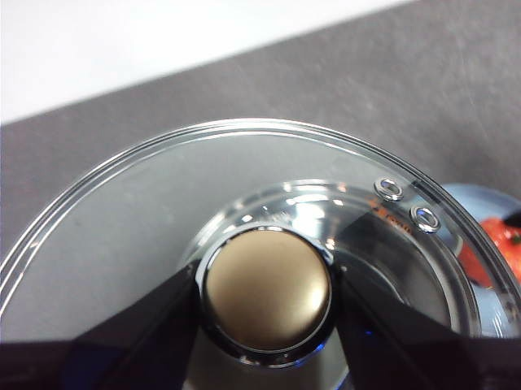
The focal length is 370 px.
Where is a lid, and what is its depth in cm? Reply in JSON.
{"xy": [171, 203], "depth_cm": 20.3}
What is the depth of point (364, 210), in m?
0.181
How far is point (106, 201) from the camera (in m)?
0.191
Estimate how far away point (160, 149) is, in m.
0.191
